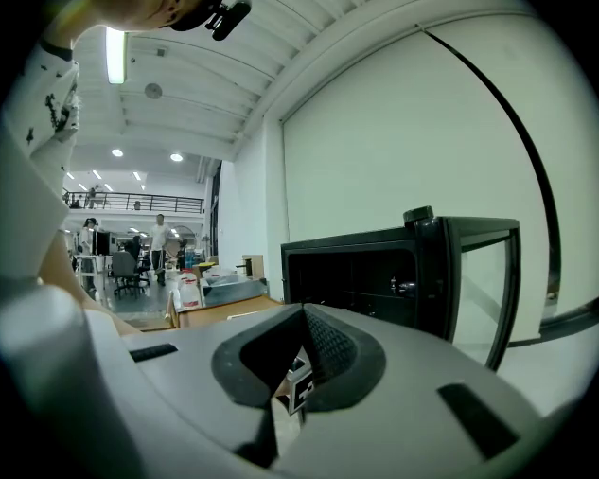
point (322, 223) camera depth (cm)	105
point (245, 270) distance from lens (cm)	140
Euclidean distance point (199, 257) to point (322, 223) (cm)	550
